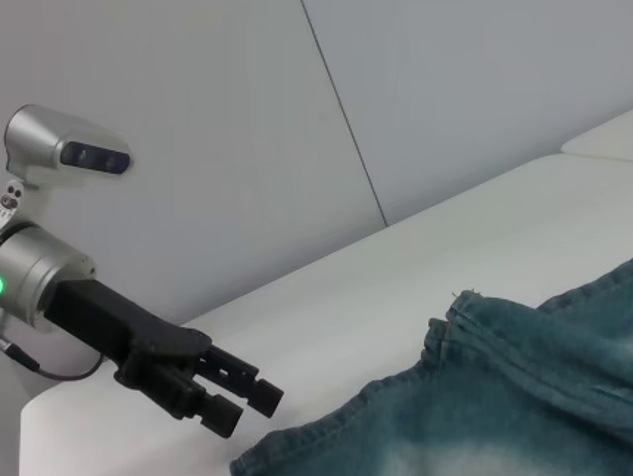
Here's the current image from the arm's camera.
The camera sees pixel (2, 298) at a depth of 55.5cm.
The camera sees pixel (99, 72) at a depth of 84.5cm.
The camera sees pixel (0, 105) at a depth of 82.9cm.
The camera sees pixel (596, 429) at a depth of 45.5cm.
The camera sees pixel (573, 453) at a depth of 45.0cm.
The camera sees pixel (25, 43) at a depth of 82.2cm.
